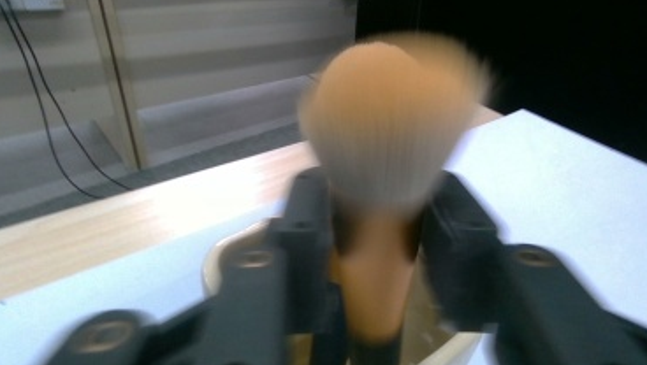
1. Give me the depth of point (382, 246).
About 0.091 m.
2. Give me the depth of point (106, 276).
About 0.254 m.
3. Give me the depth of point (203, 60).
About 1.365 m.
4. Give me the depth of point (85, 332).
About 0.057 m.
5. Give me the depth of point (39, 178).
About 1.218 m.
